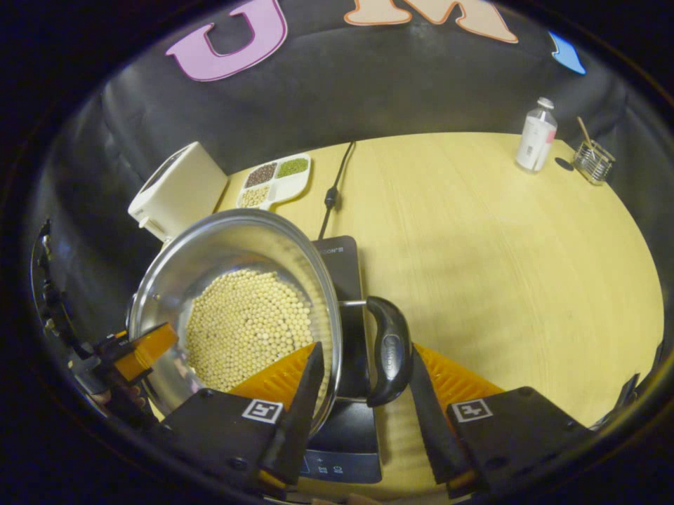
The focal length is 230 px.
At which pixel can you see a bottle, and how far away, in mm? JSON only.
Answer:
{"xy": [533, 137], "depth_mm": 229}

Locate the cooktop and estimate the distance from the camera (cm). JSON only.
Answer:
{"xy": [337, 252], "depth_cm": 26.4}

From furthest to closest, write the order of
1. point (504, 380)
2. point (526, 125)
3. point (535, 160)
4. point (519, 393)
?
1. point (535, 160)
2. point (526, 125)
3. point (504, 380)
4. point (519, 393)

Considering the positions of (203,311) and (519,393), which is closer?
(519,393)

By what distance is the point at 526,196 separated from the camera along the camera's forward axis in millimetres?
280

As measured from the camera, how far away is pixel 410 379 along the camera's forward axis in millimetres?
107

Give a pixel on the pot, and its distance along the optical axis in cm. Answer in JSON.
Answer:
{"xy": [232, 256], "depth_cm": 24.6}

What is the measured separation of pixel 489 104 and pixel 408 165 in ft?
0.929

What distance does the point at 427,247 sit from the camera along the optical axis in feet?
0.945

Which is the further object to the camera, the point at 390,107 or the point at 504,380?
the point at 390,107

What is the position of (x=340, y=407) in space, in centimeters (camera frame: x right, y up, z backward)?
(-0.3, -16.9, -17.0)

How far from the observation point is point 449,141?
1.325 feet

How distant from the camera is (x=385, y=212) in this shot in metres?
0.339

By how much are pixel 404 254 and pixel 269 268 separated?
174mm

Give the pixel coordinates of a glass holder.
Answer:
(591, 161)

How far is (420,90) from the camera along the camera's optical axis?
0.320 meters

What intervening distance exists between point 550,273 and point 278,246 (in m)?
0.351

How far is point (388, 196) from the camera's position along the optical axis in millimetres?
354

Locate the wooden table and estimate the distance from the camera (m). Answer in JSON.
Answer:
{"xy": [512, 266], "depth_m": 0.234}

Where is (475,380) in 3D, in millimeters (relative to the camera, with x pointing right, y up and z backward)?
(66, -73, -78)

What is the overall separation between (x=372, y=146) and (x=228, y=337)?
0.481 meters

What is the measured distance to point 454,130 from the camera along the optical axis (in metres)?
0.412
